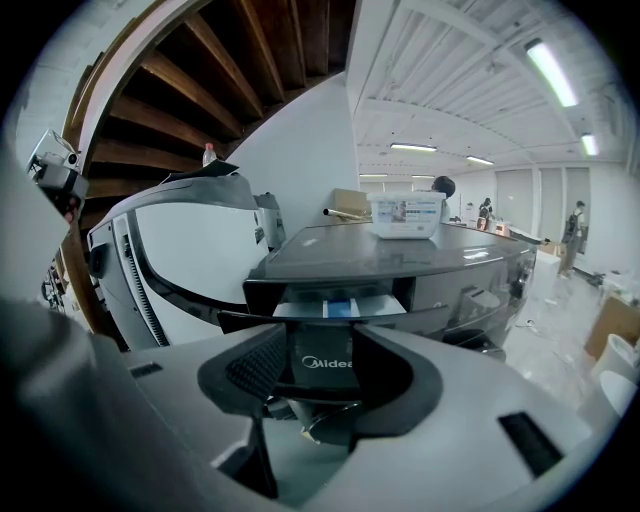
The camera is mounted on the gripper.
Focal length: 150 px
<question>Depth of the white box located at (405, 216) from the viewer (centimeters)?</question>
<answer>28.1 centimeters.</answer>
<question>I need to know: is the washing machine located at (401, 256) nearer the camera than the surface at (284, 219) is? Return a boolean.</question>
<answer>True</answer>
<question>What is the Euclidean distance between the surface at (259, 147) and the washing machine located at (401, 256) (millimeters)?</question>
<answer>1708 millimeters.</answer>
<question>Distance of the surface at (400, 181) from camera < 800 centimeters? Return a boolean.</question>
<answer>True</answer>
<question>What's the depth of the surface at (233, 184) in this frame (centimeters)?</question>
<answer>42.1 centimeters.</answer>
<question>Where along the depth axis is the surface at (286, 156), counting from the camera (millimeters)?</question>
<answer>1352 millimeters.</answer>
